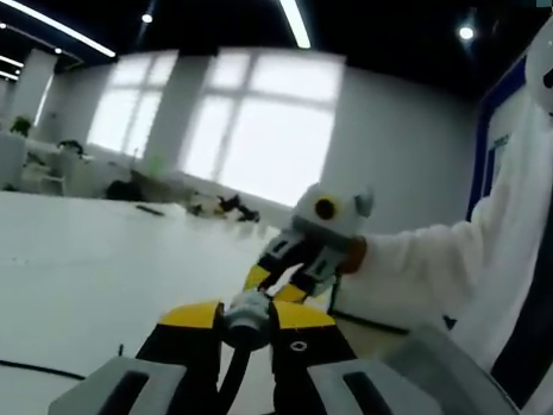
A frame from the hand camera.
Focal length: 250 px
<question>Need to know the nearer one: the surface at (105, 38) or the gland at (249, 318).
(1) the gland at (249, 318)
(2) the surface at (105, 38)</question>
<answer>1</answer>
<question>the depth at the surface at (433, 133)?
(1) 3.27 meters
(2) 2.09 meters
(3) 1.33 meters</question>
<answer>2</answer>
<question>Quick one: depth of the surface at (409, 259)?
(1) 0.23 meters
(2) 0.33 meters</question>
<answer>2</answer>
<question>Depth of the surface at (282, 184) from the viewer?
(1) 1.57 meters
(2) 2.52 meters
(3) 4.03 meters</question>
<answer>2</answer>
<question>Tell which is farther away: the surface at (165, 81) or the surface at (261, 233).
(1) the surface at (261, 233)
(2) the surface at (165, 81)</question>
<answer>2</answer>
